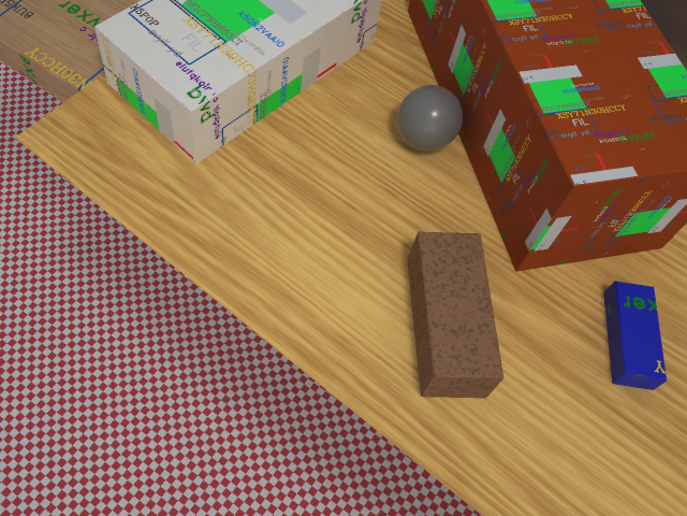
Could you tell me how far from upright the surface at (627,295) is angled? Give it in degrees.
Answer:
90 deg.
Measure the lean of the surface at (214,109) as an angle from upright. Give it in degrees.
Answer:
0 deg.
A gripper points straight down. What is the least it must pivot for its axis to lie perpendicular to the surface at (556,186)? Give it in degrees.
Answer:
90 deg.
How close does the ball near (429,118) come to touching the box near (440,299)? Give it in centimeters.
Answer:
7 cm.
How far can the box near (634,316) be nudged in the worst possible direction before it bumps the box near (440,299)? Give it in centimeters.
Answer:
7 cm.
